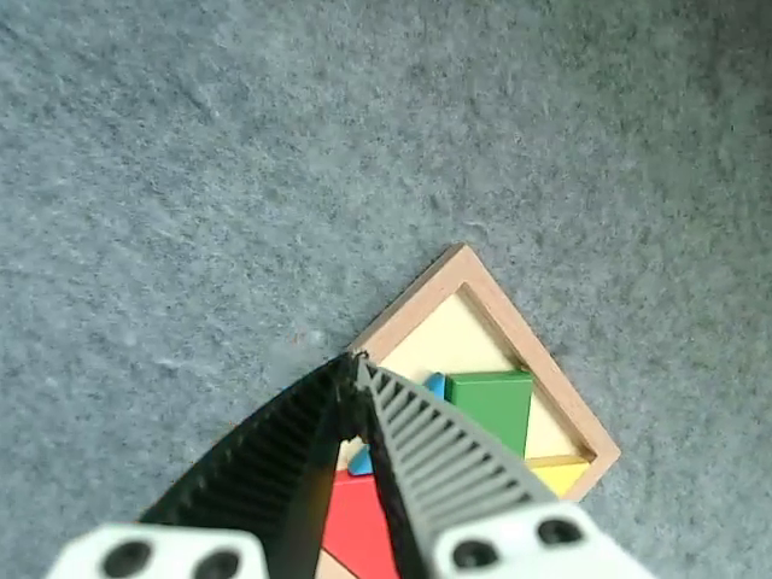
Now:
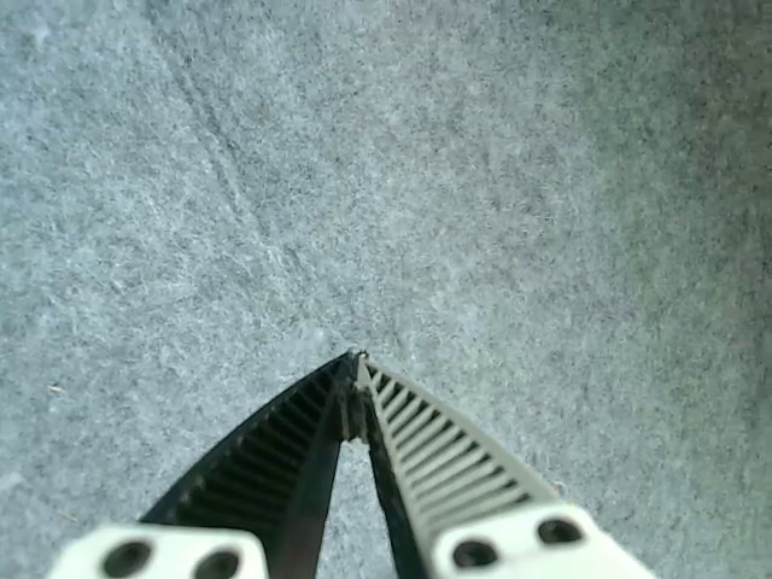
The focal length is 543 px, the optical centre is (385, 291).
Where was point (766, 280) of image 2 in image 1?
out of view
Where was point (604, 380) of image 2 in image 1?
[496, 88]
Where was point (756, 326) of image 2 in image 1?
out of view
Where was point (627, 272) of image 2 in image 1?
out of view
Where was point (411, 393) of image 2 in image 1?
on the gripper
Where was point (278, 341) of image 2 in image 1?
[40, 143]
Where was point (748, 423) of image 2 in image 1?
[710, 97]
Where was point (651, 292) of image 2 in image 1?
out of view
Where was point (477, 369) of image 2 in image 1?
[318, 114]
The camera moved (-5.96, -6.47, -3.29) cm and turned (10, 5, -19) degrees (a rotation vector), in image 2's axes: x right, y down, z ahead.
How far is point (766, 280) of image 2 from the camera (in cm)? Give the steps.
Match in image 1: out of view, so can't triangulate
Depth by eye ≈ 28.1 cm
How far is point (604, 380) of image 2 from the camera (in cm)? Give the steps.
Match in image 1: (496, 88)
Lens distortion: small
Without the rotation = (496, 88) rotated by (-10, -5, 19) degrees = (486, 227)
Shift in y = 227 - 380 = -153 px
Pixels from centre = 227 - 291 = -64 px
Depth = (focal length · move down - pixels from centre · move ahead) / shift = (543 · (-6.47) - (-64) · (-3.29)) / (-153) = (-3513.21 - 210.56) / (-153) = -3723.77 / (-153) = 24.3 cm
